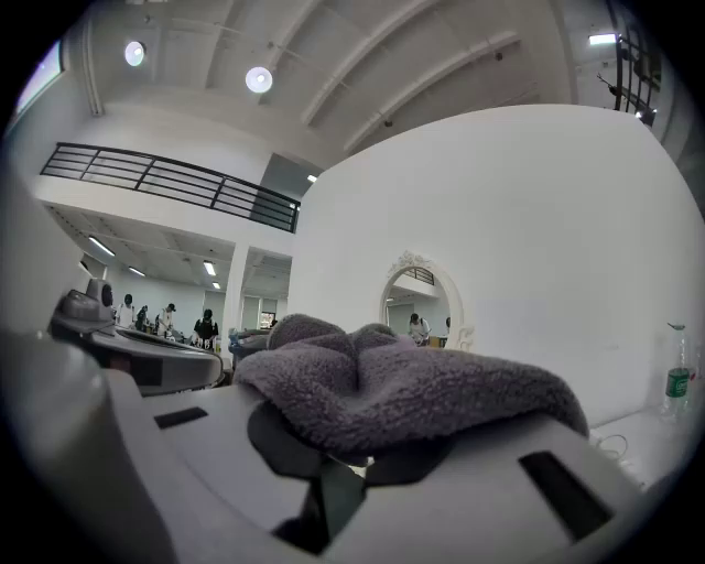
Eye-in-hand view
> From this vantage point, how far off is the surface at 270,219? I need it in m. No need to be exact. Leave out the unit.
3.00
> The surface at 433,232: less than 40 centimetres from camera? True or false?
false
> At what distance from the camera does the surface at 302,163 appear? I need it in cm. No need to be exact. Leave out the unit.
365
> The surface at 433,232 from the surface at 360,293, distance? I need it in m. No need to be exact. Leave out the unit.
0.66
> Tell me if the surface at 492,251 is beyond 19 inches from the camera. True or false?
true
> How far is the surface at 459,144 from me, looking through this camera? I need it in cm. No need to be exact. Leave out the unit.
78
